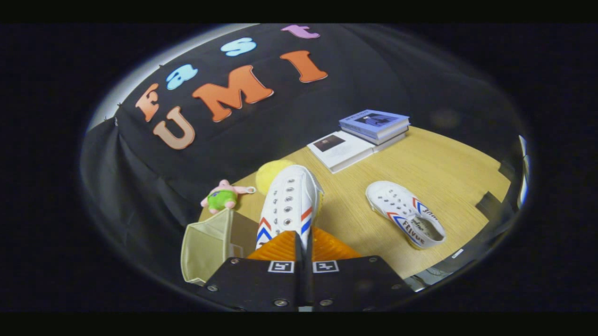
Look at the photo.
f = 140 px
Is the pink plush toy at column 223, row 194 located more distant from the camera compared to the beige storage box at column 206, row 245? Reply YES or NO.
YES
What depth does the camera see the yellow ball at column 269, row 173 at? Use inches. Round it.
16 in
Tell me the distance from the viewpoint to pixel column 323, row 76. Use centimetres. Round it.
59 cm
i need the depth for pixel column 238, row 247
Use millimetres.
196 mm
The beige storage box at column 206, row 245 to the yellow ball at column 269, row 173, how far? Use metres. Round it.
0.29 m
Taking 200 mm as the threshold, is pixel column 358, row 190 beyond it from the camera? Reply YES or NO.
YES
